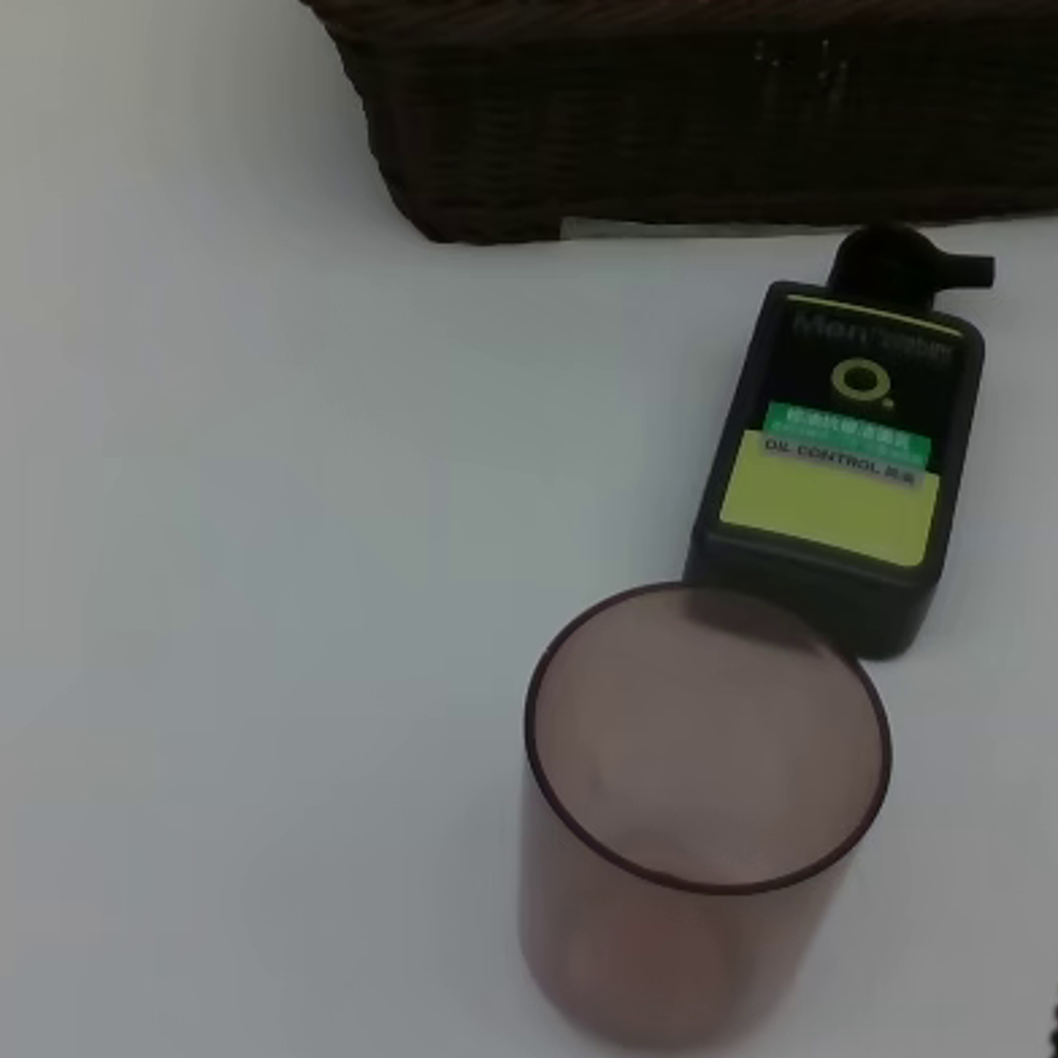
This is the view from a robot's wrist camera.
Is the cup narrow enough to be grasped by fingers that can open only to 5.5 inches? (yes/no) Answer: Yes.
To sit in the horizontal centre of the image, should the cup move right or left? Answer: Left.
For a robot that picked up the dark basket @ (964, 79), which way would it carry it to reach the cup, left or right in the frame? Answer: Left.
In the image, is the cup up or down from the dark basket @ (964, 79)? Answer: Down.
